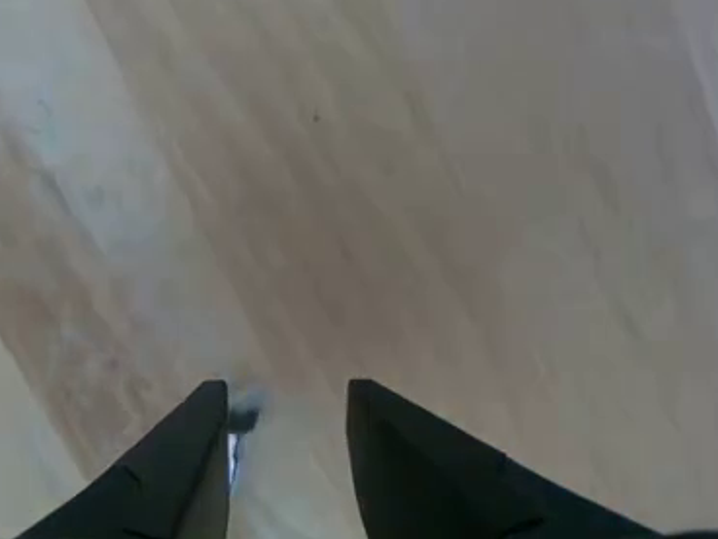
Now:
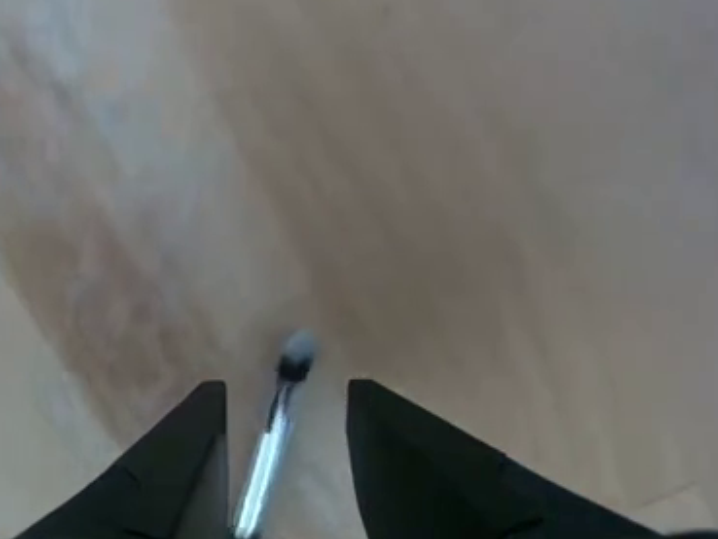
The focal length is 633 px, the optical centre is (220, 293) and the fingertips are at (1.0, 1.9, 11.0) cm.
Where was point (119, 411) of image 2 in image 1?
[91, 452]
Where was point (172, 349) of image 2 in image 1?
[137, 398]
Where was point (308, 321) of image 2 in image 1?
[257, 367]
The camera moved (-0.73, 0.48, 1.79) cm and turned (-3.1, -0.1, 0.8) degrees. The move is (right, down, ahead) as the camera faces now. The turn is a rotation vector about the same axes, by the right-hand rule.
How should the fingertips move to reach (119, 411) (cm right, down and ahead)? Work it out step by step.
Same point in image 1: (91, 452)
Lens distortion: small
Without the rotation = (91, 452) rotated by (3.1, 0.1, -0.8) degrees = (96, 418)
Disparity in x = 96 - 119 = -23 px
Pixels from centre = 96 - 220 = -124 px
Depth = (focal length · move right - pixels from centre · move ahead) / disparity = (633 · (-0.73) - (-124) · 1.79) / (-23) = (-462.09 - (-221.96)) / (-23) = -240.13 / (-23) = 10.4 cm
Right of the camera = (x - centre x) · depth / focal length = (119 - 220) · 10.4 / 633 = -1.7 cm
Down from the camera = (y - centre y) · depth / focal length = (411 - 293) · 10.4 / 633 = 1.9 cm
From the fingertips = (right, down, depth) - fingertips = (-1.7, 1.9, 10.4) - (1.0, 1.9, 11.0) = (-2.7, 0.0, -0.6) cm
Would the fingertips close on that exact spot? maybe
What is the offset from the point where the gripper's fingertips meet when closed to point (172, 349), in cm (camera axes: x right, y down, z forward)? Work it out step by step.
Same point in image 1: (137, 398)
Lens distortion: small
Without the rotation = (137, 398) rotated by (3.1, 0.1, -0.8) degrees = (140, 364)
Disparity in x = 140 - 172 = -32 px
Pixels from centre = 140 - 220 = -80 px
Depth = (focal length · move right - pixels from centre · move ahead) / disparity = (633 · (-0.73) - (-80) · 1.79) / (-32) = (-462.09 - (-143.2)) / (-32) = -318.89 / (-32) = 10.0 cm
Right of the camera = (x - centre x) · depth / focal length = (172 - 220) · 10.0 / 633 = -0.8 cm
Down from the camera = (y - centre y) · depth / focal length = (349 - 293) · 10.0 / 633 = 0.9 cm
From the fingertips = (right, down, depth) - fingertips = (-0.8, 0.9, 10.0) - (1.0, 1.9, 11.0) = (-1.8, -1.0, -1.0) cm
Would the fingertips close on that exact spot? maybe
